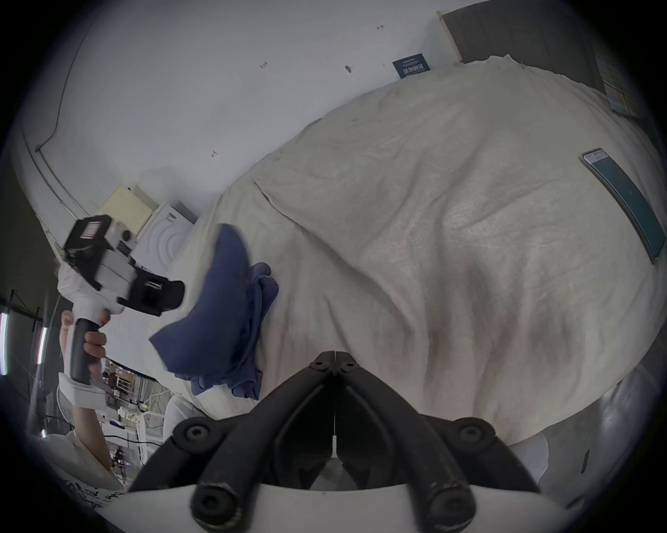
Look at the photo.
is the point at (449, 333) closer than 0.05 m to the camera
no

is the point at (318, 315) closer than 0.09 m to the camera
no

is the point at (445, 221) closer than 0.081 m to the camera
no

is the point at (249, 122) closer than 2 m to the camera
yes

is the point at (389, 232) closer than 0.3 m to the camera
yes

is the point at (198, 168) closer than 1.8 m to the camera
yes

